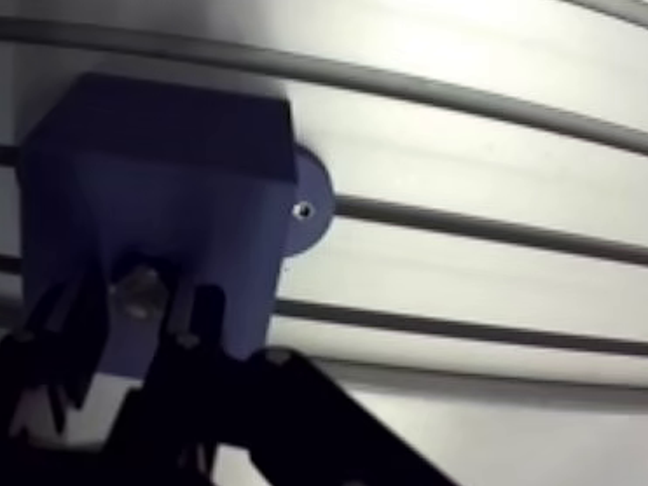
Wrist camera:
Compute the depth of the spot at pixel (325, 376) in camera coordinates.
12.5 cm
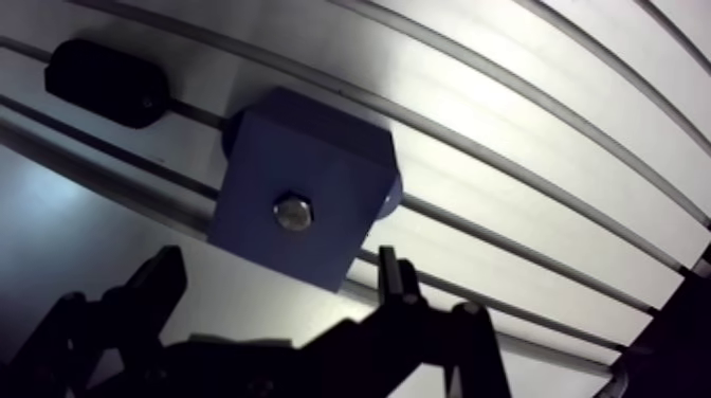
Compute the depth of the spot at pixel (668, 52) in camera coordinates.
20.2 cm
